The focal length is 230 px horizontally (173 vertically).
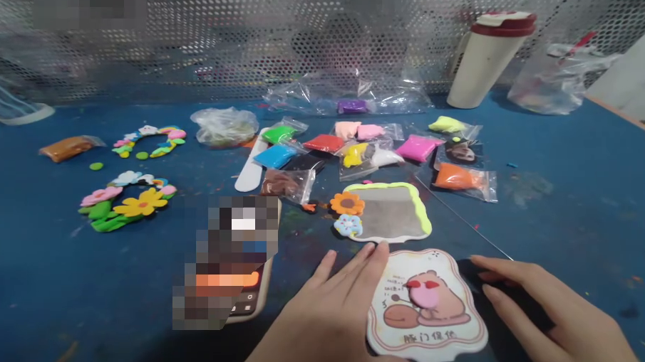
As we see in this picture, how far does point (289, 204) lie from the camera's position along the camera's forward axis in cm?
30.9

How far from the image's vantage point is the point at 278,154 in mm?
360

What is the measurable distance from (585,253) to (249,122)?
518 mm

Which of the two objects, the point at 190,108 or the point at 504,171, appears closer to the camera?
the point at 504,171

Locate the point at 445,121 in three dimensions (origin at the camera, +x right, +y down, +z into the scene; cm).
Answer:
(22.0, -14.0, 37.2)

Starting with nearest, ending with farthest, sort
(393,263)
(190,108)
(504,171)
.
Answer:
1. (393,263)
2. (504,171)
3. (190,108)

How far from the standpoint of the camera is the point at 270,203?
311 mm

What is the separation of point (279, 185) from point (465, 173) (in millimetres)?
250

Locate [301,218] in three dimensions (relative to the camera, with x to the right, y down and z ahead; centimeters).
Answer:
(-2.6, 6.2, 29.5)

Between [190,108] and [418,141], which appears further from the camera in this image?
[190,108]

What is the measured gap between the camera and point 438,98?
45.5 cm

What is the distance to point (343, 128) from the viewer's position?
389mm

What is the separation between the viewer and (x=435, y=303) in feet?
0.68

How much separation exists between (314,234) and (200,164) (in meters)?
0.26

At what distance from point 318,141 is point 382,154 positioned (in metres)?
0.11

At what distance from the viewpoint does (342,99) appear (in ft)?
1.51

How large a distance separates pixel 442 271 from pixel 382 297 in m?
0.07

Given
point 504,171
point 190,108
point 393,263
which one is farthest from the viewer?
point 190,108

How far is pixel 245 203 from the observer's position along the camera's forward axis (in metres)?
0.32

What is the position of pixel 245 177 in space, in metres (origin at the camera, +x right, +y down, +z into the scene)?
(-0.114, -0.009, 0.352)

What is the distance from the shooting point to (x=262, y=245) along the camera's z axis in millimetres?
265

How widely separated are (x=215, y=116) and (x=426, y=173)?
0.37 m

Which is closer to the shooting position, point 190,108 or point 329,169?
point 329,169
